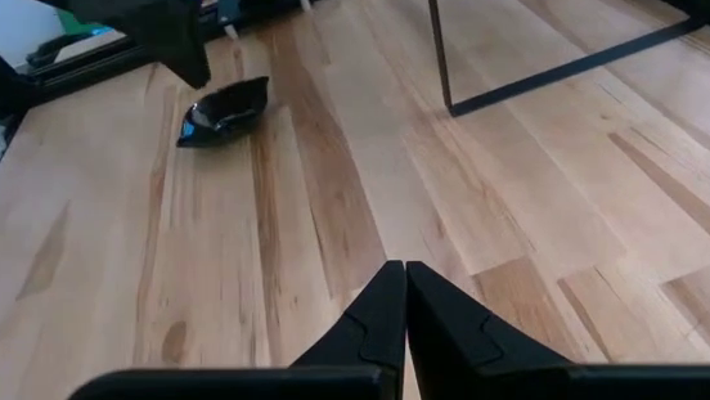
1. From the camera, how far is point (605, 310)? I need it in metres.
0.221 metres
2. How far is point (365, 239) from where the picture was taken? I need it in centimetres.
29.5 centimetres
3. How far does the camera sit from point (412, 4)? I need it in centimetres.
50.3 centimetres
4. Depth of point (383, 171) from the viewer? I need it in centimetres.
33.4 centimetres
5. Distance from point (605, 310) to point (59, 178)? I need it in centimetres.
51.8 centimetres
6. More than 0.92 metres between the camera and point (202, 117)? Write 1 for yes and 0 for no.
0
